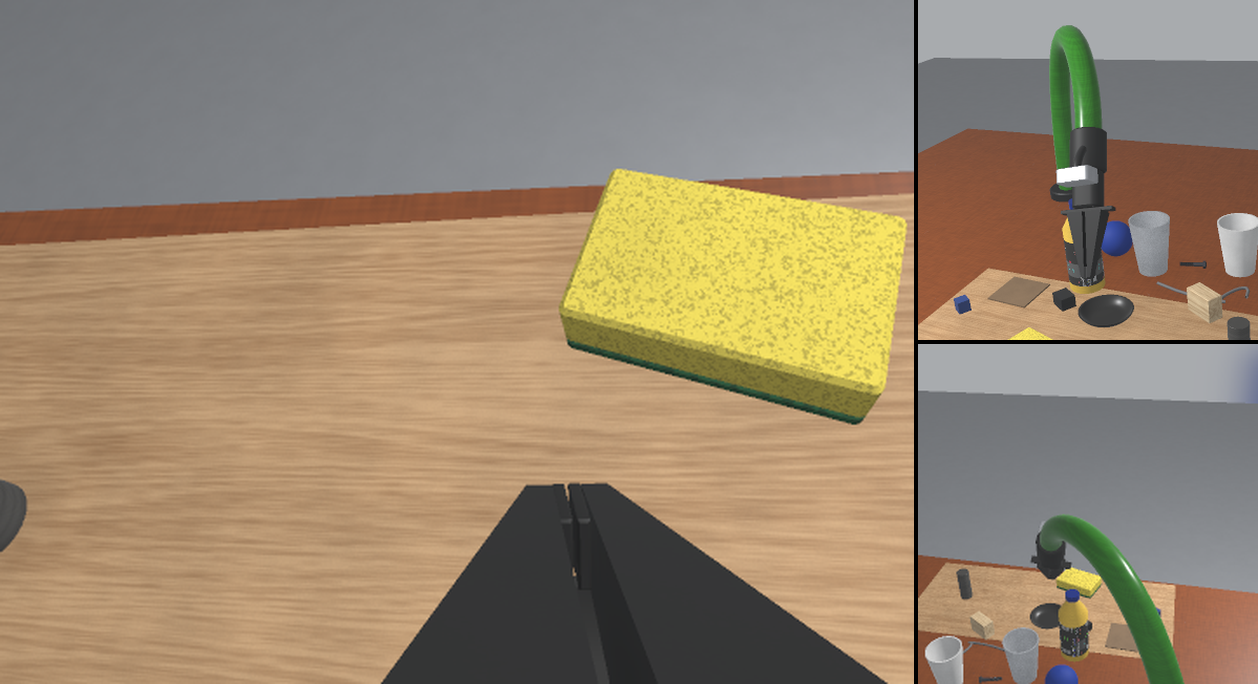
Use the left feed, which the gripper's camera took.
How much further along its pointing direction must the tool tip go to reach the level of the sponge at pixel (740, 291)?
The sponge at pixel (740, 291) lies ahead of the gripper tips, along the gripper axis, by 3.9 inches.
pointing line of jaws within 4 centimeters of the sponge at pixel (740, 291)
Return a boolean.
false
